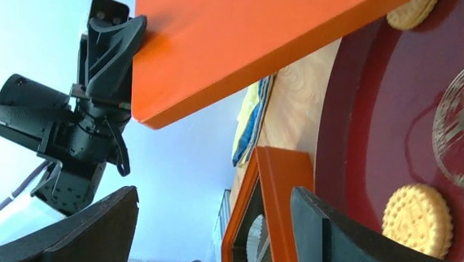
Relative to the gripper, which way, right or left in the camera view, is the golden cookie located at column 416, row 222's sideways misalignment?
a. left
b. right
b. right
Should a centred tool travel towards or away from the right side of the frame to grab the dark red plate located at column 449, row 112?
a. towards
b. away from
a. towards
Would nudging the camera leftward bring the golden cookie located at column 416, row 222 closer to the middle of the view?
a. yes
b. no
b. no
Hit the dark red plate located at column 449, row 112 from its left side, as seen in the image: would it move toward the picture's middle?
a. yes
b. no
b. no
